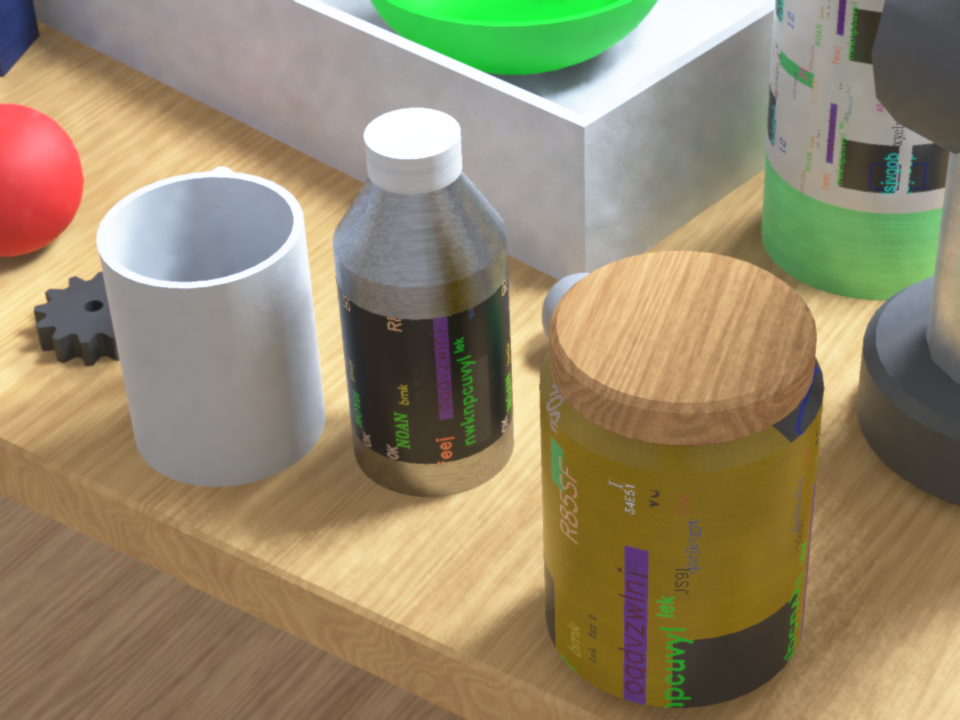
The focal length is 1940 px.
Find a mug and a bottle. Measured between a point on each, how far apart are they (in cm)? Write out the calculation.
Mug: at (216, 339), depth ≈ 63.4 cm
Bottle: at (424, 313), depth ≈ 61.6 cm
Gap in the image plane ≈ 6.9 cm
Depth gap = 63.4 - 61.6 = 1.8 cm
Total distance = √(gap in the image plane² + depth gap²) = √(6.9² + 1.8²) = 7.1 cm
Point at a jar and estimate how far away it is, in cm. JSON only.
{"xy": [678, 476], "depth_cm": 52.1}
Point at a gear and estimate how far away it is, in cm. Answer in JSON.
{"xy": [77, 321], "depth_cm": 73.3}
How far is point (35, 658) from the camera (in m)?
1.808
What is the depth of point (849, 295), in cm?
74.4
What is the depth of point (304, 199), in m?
0.814
